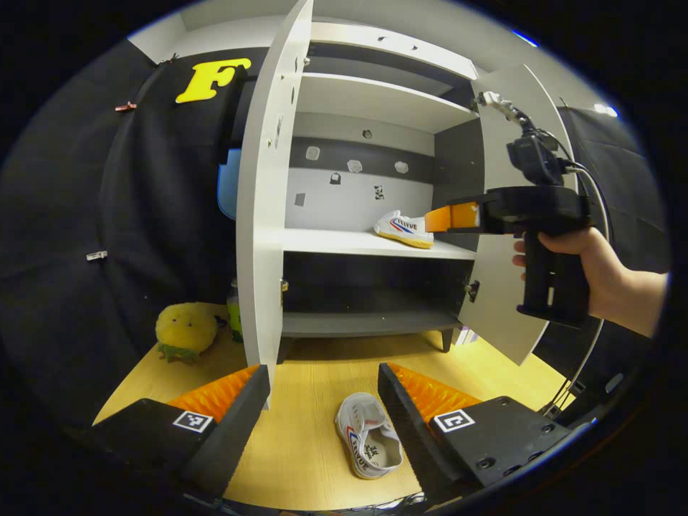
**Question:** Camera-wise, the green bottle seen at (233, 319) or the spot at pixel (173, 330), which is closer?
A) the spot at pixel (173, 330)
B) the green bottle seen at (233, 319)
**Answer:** A

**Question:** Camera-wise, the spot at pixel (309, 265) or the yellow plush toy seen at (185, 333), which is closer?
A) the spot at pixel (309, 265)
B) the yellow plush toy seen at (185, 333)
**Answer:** B

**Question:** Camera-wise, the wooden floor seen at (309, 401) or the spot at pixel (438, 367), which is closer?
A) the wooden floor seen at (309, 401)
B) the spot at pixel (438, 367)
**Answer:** A

